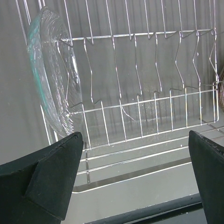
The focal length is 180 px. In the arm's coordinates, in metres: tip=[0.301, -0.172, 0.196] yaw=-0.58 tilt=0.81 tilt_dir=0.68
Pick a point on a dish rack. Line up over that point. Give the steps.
Dish rack: pixel (168, 93)
Where the gripper would land: (104, 112)
Offset right in the picture ≈ 0.122 m
Offset up in the picture ≈ 0.033 m
Picture right, in the arm's axes = (cos(yaw), sin(yaw)) = (cos(-0.58), sin(-0.58)) = (0.836, -0.548)
Picture up, in the arm's axes = (-sin(yaw), cos(yaw)) = (0.548, 0.836)
Move = offset right * picture right + offset up * picture up = 0.122 * (0.836, -0.548) + 0.033 * (0.548, 0.836) = (0.120, -0.039) m
New position = tip + move = (0.301, -0.172) + (0.120, -0.039) = (0.421, -0.211) m
Length of the move = sqrt(0.120^2 + (-0.039)^2) = 0.126 m
Lined up to begin with (within 0.02 m)? 0.126 >= 0.02, so no
